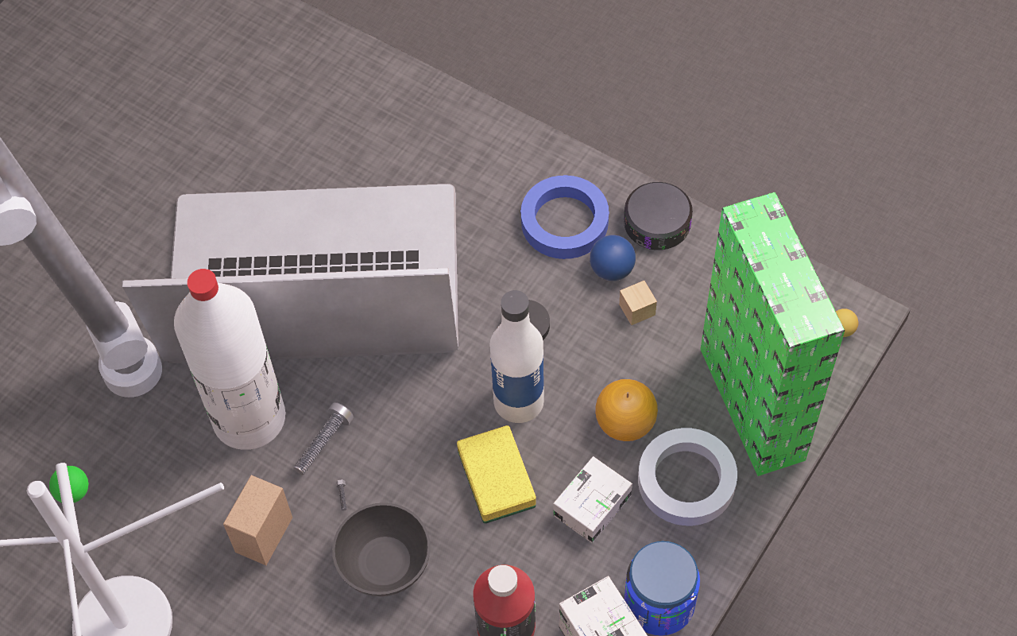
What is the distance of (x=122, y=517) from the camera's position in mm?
1952

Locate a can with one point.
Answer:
[658,215]

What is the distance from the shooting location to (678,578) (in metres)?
1.800

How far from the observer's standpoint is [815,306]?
67.51 inches

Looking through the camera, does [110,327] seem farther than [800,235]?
No

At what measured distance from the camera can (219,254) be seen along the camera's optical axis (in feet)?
6.943

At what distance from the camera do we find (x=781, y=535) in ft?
8.557

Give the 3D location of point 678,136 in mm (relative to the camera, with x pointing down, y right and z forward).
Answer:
(-322, 301, 2992)

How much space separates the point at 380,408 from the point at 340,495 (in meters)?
0.124

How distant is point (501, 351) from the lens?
1.874 metres

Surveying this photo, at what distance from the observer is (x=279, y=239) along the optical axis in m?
2.125

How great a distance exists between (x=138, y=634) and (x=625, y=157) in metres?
1.414

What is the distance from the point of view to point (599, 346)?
6.729 feet

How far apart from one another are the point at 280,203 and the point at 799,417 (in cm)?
72.6

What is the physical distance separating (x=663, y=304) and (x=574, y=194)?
7.55 inches

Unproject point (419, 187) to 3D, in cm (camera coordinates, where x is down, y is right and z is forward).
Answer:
(-16.7, -11.3, 216.0)

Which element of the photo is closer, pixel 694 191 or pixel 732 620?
pixel 732 620

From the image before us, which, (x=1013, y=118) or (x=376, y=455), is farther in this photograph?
(x=1013, y=118)

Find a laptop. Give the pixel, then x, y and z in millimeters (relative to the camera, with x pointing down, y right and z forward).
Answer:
(319, 246), at (-89, -237, 2118)
